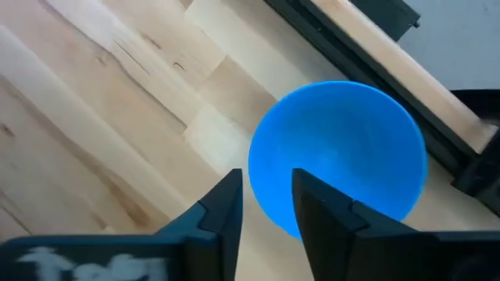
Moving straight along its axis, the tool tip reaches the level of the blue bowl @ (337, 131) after 0.104 m.
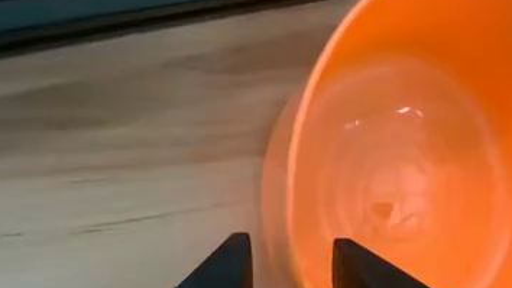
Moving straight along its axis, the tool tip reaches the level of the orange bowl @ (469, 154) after 0.055 m.
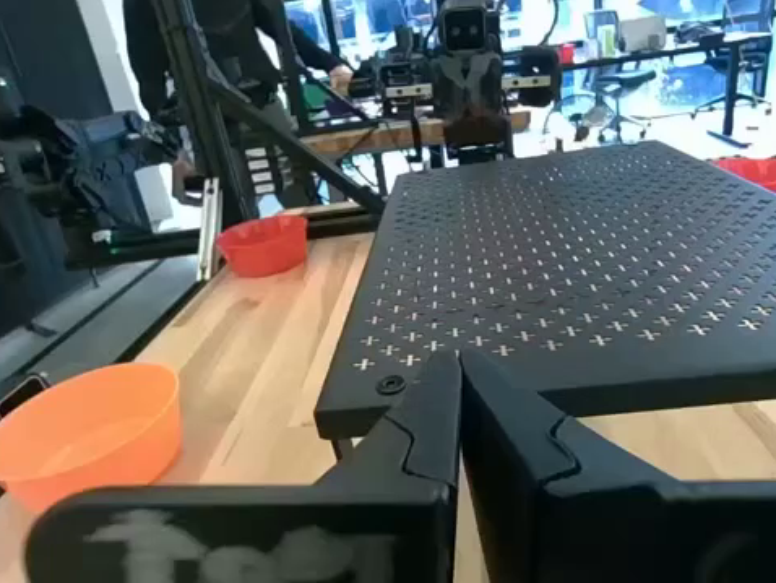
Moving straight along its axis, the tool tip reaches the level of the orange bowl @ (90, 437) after 0.229 m.
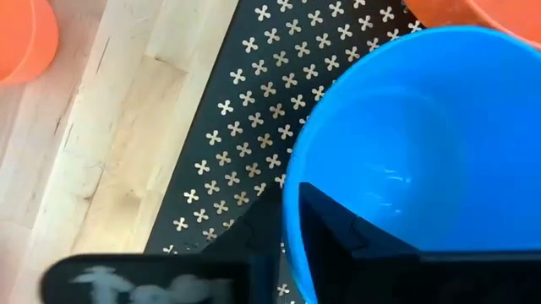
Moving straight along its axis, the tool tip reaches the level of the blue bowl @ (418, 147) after 0.025 m.
